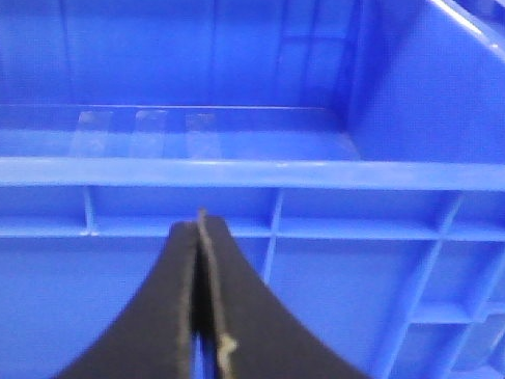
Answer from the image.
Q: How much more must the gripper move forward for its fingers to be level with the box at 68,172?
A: About 6.0 centimetres.
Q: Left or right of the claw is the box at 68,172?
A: Left.
